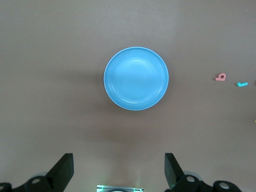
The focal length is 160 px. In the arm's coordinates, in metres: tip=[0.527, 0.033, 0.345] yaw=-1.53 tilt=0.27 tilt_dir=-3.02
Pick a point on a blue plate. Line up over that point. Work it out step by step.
Blue plate: pixel (135, 78)
Where the gripper would land: (123, 79)
Error right in the picture ≈ 0.041 m
Error up in the picture ≈ 0.000 m
Picture right, in the arm's axes = (cos(yaw), sin(yaw)) = (cos(-1.53), sin(-1.53)) = (0.041, -0.999)
Picture up, in the arm's axes = (-sin(yaw), cos(yaw)) = (0.999, 0.041)
Move = error right · picture right + error up · picture up = 0.041 · (0.041, -0.999) + 0.000 · (0.999, 0.041) = (0.002, -0.041) m
Target = tip + move = (0.527, 0.033) + (0.002, -0.041) = (0.529, -0.008) m
Length of the move = √(0.002² + (-0.041)²) = 0.041 m
Lined up already (within 0.02 m)? 0.041 ≥ 0.02, so no
